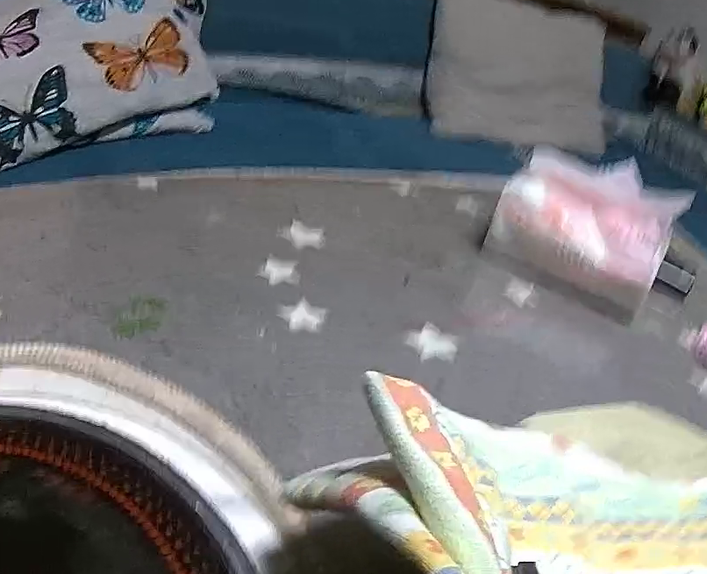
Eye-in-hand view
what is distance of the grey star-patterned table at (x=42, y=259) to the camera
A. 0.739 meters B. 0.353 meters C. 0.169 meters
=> B
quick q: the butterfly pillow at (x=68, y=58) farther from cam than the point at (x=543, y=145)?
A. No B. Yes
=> A
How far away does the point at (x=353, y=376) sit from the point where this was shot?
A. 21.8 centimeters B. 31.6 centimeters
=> B
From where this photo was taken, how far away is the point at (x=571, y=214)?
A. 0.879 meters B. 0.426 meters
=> B
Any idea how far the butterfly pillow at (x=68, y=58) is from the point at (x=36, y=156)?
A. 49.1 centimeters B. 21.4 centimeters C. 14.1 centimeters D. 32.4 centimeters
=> B
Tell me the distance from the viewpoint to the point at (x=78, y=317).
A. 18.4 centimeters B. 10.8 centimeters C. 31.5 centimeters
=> C
